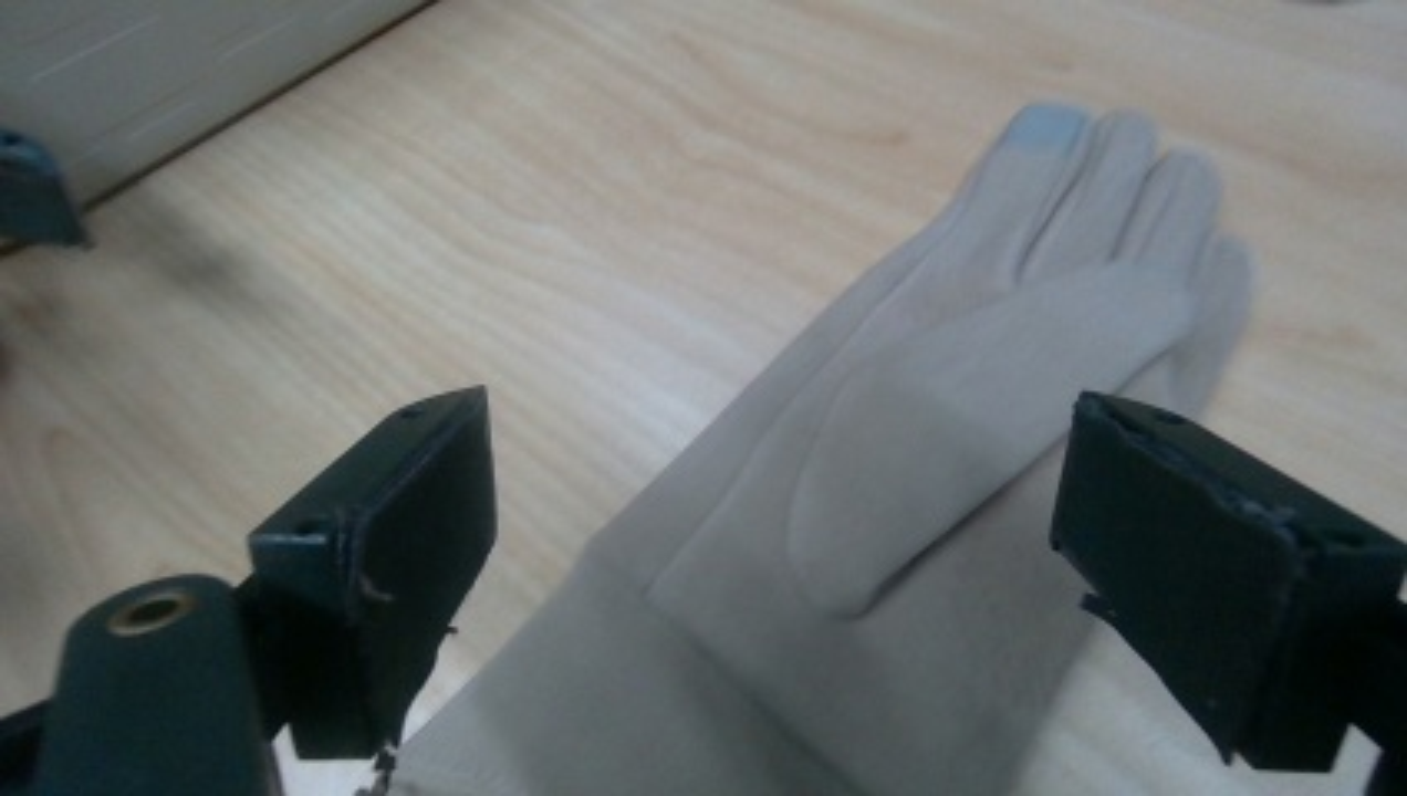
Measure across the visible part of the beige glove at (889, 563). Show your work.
True size: about 8.9 cm
Endpoints: (732, 406), (1039, 714)
Size in the image = sqrt((1039 - 732)^2 + (714 - 406)^2) = 435 px
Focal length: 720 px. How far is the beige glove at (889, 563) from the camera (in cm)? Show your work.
Depth = focal length * true size / size in the image = 720 * 8.9 / 435 = 14.7 cm
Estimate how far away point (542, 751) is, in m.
0.134
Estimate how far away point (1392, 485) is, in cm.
15.4
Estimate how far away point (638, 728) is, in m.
0.132
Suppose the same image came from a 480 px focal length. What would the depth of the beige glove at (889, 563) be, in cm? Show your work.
Depth = focal length * true size / size in the image = 480 * 8.9 / 435 = 9.8 cm
